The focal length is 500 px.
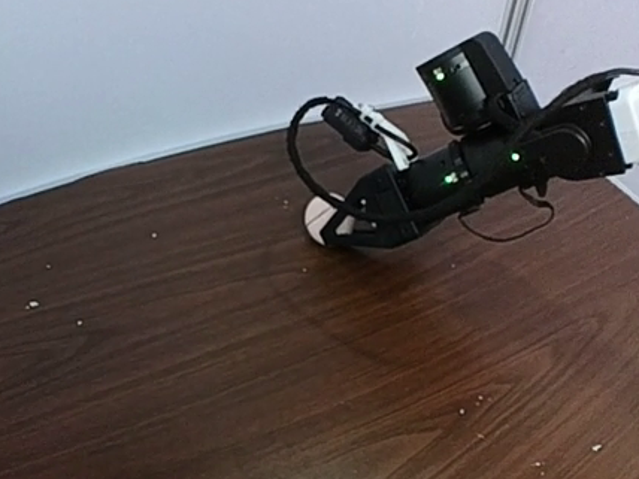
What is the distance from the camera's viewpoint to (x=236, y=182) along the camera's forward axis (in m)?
0.557

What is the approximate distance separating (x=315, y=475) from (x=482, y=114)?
0.295 metres

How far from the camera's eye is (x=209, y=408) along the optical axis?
353 millimetres

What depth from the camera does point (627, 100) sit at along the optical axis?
290mm

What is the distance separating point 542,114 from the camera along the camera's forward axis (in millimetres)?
340

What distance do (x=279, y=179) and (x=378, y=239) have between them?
17.6cm

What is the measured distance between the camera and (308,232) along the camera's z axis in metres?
0.507

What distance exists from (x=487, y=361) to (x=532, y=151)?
18.0 centimetres

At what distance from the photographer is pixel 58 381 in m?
0.352

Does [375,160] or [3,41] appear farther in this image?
[375,160]

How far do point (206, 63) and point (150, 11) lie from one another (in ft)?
0.325

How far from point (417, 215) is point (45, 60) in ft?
1.360

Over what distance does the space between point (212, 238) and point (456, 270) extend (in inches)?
9.57

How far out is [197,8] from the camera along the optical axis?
0.521 metres

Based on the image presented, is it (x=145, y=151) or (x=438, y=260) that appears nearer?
(x=438, y=260)

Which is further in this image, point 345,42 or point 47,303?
point 345,42

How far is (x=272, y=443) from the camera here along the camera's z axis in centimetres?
33.8

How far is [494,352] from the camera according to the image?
0.415 meters

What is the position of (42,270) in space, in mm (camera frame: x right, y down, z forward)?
(-267, 28, 434)

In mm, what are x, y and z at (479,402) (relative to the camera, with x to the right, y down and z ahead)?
(131, 129, 377)

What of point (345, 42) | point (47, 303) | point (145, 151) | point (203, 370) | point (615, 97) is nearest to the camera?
point (615, 97)

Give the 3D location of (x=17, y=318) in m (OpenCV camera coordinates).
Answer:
(-0.271, 0.069, 0.391)

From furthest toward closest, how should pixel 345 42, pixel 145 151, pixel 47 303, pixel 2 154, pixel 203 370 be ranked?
1. pixel 345 42
2. pixel 145 151
3. pixel 2 154
4. pixel 47 303
5. pixel 203 370
